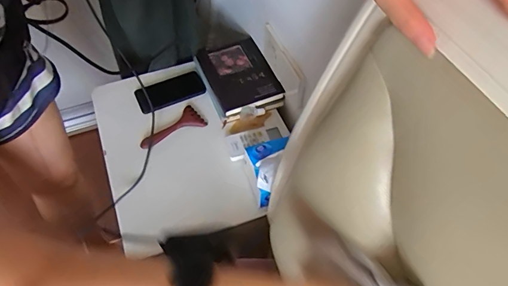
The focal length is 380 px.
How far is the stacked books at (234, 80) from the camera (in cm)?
88.5
